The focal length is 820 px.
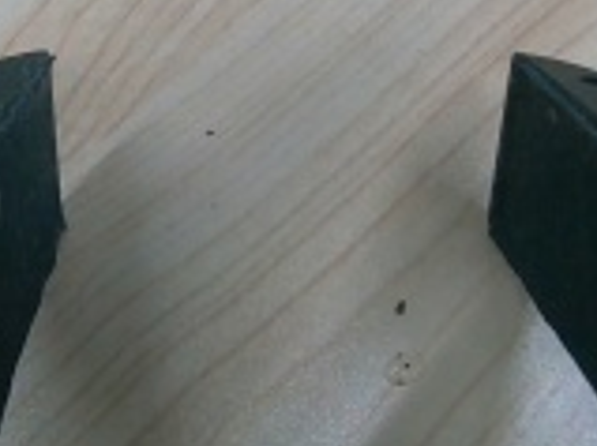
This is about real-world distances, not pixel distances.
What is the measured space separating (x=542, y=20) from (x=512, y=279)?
4.1 centimetres

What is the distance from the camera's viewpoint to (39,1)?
11.5 cm

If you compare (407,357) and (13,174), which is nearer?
(13,174)

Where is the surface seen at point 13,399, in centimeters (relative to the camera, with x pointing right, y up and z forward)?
(-3.4, -2.1, 9.6)

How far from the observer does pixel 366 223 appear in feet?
0.35

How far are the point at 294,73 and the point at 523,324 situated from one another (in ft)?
0.15

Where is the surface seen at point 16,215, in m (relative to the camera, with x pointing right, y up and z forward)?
(-0.028, 0.001, 0.080)

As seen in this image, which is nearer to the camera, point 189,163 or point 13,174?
point 13,174

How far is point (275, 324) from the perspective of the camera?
102 mm

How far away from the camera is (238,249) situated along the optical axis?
10.5 centimetres

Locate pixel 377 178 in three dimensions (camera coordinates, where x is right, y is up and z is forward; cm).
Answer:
(1.0, 0.6, 11.0)

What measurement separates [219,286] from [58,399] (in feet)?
0.08

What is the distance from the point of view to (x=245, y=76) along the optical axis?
114mm

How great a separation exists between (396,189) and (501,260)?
1.6 cm

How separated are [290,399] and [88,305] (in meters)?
0.03

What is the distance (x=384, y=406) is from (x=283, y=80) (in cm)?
4.6

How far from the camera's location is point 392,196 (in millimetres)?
110

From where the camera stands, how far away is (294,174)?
10.9cm

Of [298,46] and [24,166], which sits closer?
[24,166]

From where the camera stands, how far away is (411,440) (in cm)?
9.9

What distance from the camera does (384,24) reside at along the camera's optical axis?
11.9cm
